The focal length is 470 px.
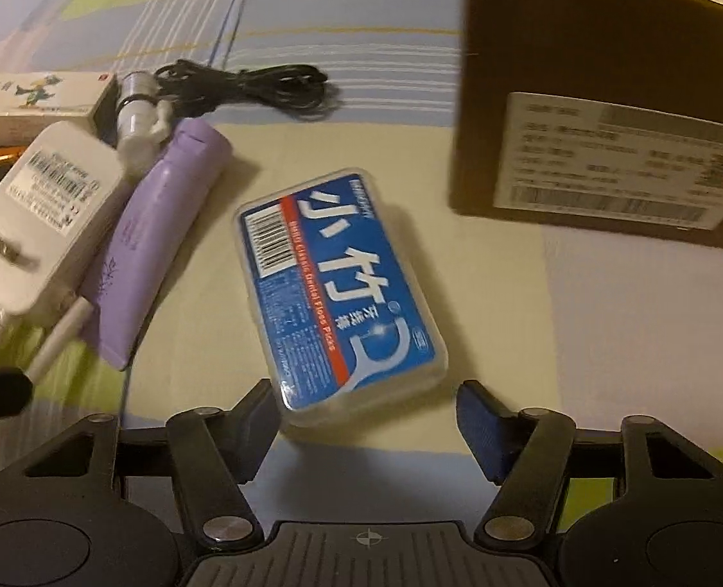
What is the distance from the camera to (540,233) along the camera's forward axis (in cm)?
19.0

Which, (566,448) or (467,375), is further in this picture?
(467,375)

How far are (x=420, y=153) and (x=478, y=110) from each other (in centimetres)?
7.5

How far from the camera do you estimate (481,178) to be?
16.9 cm

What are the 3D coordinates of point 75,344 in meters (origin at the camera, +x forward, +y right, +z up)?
(0.192, -0.131, -0.024)

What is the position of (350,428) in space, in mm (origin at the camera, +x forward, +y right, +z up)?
(169, -4, -49)

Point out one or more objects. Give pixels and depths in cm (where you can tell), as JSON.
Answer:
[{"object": "tall cardboard box", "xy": [625, 101], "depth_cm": 11.8}, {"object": "blue-labelled clear floss box", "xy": [343, 293]}]

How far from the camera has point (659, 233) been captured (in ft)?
0.58

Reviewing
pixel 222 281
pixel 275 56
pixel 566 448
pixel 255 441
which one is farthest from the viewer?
pixel 275 56

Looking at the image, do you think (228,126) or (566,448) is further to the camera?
(228,126)

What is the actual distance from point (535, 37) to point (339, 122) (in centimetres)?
13.1

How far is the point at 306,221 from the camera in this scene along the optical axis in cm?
16.5

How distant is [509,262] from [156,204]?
14.8 centimetres

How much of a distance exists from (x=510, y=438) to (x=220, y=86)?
0.21 metres

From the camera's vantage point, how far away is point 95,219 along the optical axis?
184 millimetres

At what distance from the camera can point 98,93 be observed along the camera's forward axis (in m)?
0.21

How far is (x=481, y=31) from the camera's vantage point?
0.357 ft

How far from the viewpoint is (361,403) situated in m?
0.15
